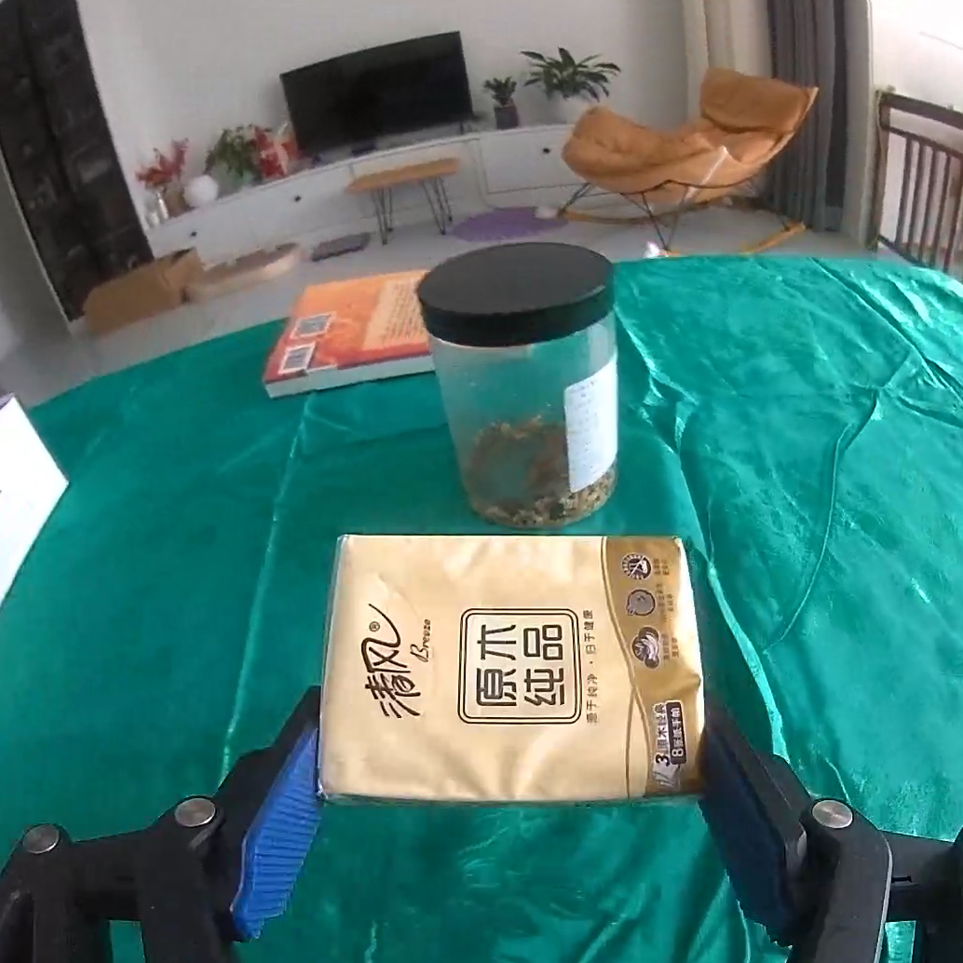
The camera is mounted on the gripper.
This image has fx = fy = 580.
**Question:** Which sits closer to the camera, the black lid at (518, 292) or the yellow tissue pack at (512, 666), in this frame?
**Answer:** the yellow tissue pack

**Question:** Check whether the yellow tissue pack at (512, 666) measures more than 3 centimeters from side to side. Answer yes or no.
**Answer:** yes

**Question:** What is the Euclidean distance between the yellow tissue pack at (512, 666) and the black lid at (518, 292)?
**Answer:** 16 centimeters

